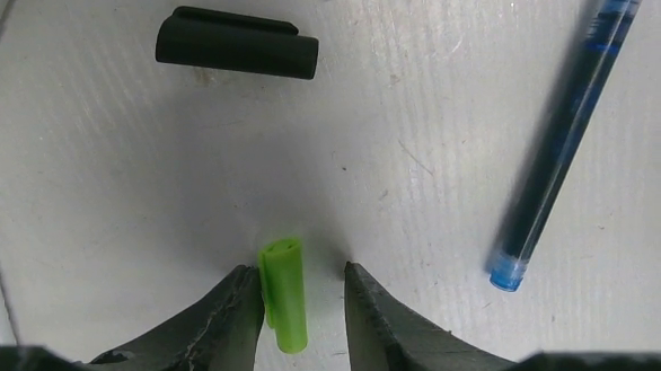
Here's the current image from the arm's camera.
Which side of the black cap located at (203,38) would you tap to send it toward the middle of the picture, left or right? Left
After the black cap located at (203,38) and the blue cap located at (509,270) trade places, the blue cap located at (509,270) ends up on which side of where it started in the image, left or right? Left
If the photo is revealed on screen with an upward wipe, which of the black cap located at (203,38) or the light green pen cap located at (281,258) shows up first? The light green pen cap
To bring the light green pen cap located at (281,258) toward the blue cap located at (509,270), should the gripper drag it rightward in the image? Yes
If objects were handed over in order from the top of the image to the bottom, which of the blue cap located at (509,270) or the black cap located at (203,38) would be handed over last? The blue cap
